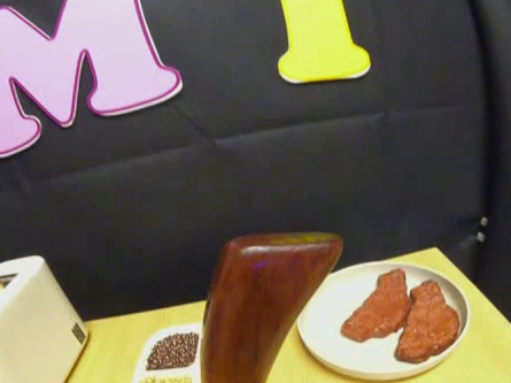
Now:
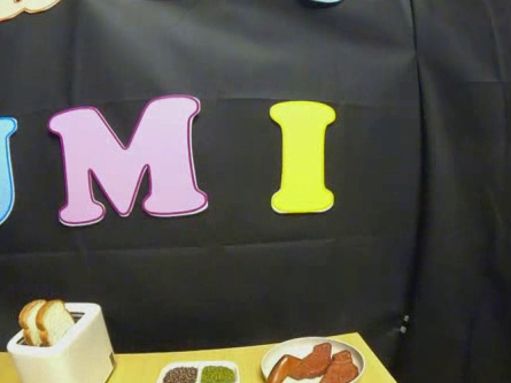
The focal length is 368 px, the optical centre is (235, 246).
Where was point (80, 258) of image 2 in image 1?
[25, 196]
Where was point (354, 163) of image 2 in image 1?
[386, 17]
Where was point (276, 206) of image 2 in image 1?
[286, 73]
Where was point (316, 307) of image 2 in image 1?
[368, 212]
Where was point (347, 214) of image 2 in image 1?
[392, 81]
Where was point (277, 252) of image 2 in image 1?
[299, 138]
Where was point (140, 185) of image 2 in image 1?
[80, 79]
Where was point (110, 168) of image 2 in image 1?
[37, 68]
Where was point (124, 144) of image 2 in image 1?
[49, 33]
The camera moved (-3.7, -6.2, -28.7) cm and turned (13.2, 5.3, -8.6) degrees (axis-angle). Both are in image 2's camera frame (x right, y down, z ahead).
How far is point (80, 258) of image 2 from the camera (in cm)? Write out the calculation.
Match in image 1: (25, 196)
Lens distortion: too large to triangulate
Depth ≈ 81.2 cm
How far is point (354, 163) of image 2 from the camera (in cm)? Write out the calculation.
Match in image 1: (386, 17)
Lens distortion: too large to triangulate
Depth ≈ 84.2 cm
